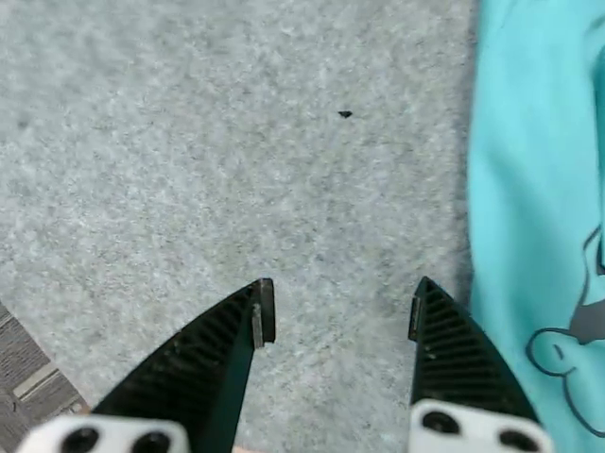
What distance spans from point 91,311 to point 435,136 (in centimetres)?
20.4

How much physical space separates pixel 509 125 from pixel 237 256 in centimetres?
14.6

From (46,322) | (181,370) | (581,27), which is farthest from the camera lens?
(46,322)

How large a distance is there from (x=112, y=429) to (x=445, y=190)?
18.7 centimetres

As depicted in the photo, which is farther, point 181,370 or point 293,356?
point 293,356

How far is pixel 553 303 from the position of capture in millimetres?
194

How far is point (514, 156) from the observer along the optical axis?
19.8 cm

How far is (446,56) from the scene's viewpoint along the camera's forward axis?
0.210 meters

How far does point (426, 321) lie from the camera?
11.1 centimetres

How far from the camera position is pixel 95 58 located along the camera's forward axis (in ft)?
0.719

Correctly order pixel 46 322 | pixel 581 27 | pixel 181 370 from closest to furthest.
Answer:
pixel 181 370 < pixel 581 27 < pixel 46 322

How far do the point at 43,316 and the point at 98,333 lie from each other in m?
0.032

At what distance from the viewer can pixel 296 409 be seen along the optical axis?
0.771ft

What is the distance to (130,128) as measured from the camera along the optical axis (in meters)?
0.222

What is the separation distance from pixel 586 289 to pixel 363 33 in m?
0.155

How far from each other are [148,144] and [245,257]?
7.7 centimetres

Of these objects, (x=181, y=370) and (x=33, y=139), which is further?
(x=33, y=139)

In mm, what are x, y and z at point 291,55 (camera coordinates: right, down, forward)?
(1, -82, 213)

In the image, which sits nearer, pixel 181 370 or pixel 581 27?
pixel 181 370

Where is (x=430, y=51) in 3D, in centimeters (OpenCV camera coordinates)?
(6.8, -8.3, 21.0)

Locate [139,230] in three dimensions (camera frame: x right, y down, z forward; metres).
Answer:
(-0.080, 0.005, 0.229)

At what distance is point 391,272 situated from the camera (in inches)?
8.79

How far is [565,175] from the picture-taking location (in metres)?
0.193
